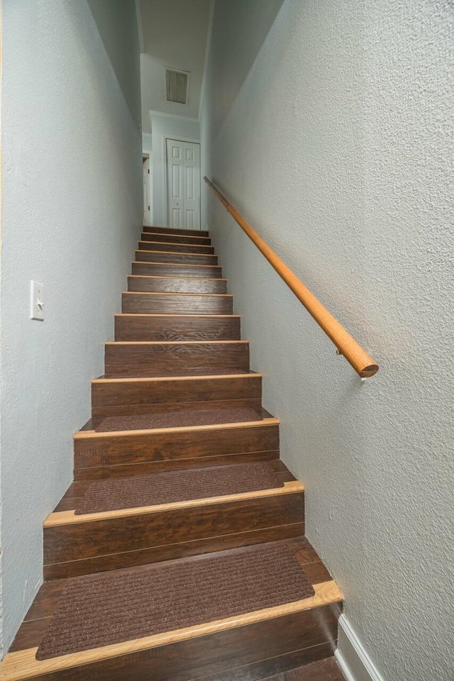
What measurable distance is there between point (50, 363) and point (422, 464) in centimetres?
113

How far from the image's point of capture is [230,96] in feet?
8.06

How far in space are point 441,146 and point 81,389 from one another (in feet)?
4.76

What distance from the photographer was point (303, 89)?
118 centimetres

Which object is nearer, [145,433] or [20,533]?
[20,533]

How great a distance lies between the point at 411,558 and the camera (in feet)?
2.20

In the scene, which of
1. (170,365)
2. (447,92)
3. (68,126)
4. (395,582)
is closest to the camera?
(447,92)

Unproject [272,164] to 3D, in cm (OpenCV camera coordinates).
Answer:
(24, -92, 151)

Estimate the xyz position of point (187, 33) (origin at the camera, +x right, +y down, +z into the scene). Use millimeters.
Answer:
(-496, -3863, 3635)

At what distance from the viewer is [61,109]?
3.57 ft

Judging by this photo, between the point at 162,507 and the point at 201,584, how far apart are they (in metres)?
0.26

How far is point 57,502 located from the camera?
1.04 meters

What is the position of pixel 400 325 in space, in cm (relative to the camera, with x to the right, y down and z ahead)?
(42, -4, 70)

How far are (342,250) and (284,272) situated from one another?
25cm

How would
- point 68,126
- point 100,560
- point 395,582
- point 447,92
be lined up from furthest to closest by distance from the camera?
point 68,126, point 100,560, point 395,582, point 447,92

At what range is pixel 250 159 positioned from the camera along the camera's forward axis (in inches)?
74.3

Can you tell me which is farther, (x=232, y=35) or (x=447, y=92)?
(x=232, y=35)

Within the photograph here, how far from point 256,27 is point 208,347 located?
1975 mm

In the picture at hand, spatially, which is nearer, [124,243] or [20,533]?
[20,533]

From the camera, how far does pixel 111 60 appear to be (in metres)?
1.88

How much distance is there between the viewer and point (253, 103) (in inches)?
71.3

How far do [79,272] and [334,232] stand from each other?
1.07 metres

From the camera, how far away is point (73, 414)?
1.21 metres
